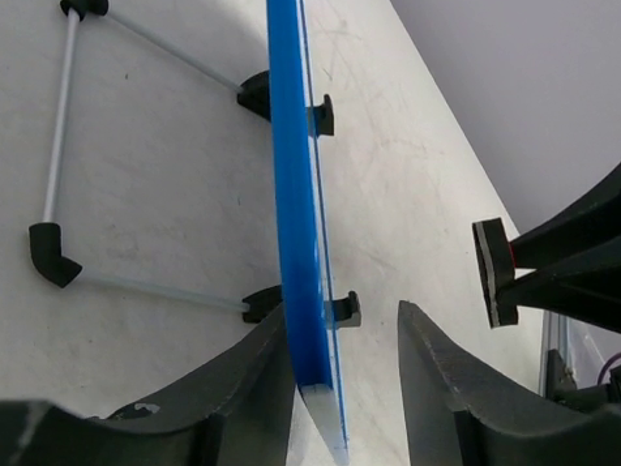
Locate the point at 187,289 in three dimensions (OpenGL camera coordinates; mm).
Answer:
(-60, -28, -255)

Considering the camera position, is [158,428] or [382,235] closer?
[158,428]

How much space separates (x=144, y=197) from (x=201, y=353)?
0.264 ft

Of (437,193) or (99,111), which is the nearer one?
(99,111)

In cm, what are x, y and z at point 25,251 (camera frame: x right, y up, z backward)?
(-10.9, -0.7, -20.5)

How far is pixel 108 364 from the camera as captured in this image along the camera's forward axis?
0.211m

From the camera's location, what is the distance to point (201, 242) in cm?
27.5

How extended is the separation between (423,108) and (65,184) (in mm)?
489

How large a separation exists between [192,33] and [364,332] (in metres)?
0.226

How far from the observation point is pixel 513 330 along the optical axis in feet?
1.894

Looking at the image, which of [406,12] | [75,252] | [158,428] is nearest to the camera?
[158,428]

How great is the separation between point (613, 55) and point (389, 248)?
46.0 centimetres

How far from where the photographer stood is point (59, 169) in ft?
0.749

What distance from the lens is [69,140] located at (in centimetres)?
24.0

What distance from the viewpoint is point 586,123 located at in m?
0.684

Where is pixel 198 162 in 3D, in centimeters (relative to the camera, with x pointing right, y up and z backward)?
(-6.2, 3.9, -29.7)

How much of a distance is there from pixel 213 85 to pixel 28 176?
14.5cm

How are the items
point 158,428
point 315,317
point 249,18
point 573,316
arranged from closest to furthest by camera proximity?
point 158,428, point 315,317, point 573,316, point 249,18

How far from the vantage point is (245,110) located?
35.0 cm

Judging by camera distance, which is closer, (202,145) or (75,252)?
(75,252)

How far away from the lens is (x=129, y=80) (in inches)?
11.08

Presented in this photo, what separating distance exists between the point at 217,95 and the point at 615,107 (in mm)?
580

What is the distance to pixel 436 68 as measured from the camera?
73.3 centimetres
